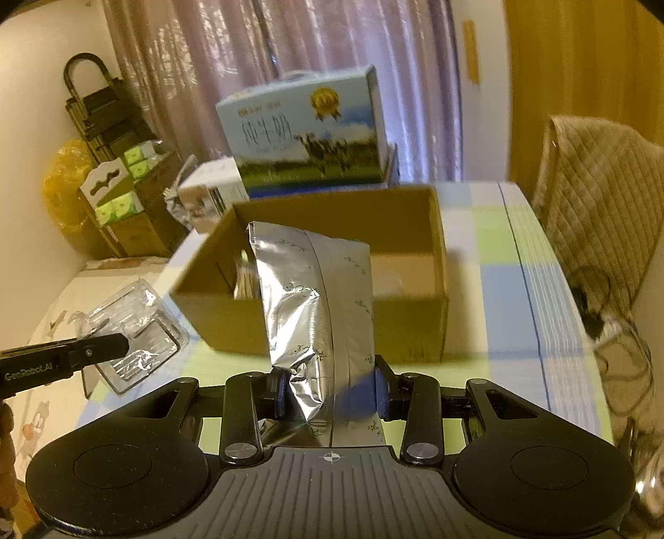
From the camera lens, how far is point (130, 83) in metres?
1.365

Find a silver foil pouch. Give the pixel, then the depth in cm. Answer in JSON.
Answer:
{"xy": [320, 307], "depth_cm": 12.0}

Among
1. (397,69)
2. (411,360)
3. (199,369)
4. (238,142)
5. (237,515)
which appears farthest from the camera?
(397,69)

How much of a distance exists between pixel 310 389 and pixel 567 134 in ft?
2.265

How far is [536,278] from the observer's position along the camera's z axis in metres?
0.418

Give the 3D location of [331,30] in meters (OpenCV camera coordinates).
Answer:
(-0.001, -1.174, 1.056)

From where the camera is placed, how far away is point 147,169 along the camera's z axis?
4.145ft

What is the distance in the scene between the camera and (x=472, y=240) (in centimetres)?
51.1

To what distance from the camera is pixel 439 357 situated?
352 mm

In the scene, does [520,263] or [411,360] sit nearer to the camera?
[411,360]

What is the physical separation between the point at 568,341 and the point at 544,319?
50 mm

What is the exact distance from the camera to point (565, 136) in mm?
444

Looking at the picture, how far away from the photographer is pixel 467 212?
56.9cm

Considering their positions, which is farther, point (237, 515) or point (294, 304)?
point (294, 304)

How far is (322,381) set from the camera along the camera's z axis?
0.348ft

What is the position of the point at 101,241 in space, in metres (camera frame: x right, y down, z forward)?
(-1.213, -0.245, 1.300)

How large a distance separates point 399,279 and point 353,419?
39.0 cm

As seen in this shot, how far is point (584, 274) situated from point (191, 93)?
1970mm
